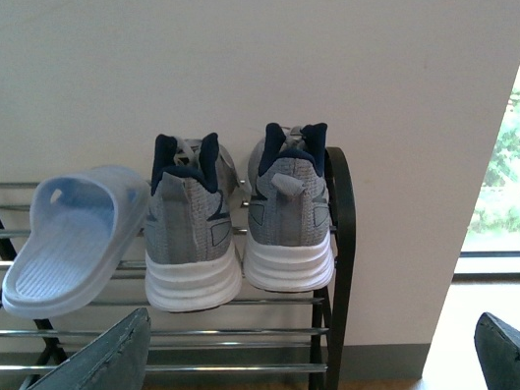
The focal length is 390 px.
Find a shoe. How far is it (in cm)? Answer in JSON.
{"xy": [288, 256], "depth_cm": 30.6}
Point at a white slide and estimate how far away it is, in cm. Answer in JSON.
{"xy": [77, 256], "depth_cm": 35.2}
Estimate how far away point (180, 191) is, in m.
0.285
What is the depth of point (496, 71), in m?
0.481
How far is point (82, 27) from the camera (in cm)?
44.3
